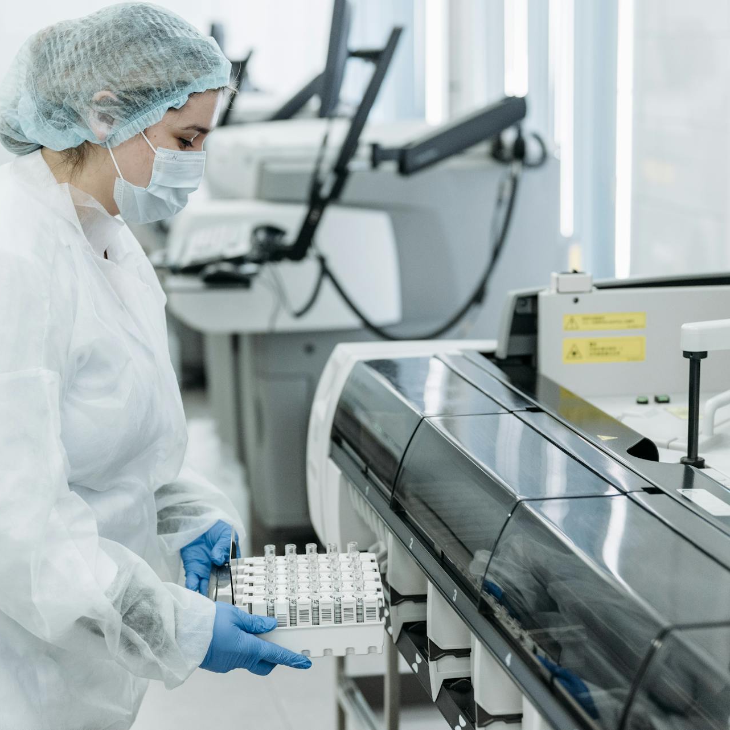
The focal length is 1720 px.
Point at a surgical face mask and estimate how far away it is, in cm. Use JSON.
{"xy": [160, 186], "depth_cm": 251.6}
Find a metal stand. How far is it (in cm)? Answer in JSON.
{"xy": [694, 410], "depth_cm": 248.4}
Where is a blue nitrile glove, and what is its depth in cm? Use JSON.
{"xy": [245, 644], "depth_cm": 240.3}
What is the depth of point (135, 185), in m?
2.51
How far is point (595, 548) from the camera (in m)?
2.23
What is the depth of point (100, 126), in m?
2.47
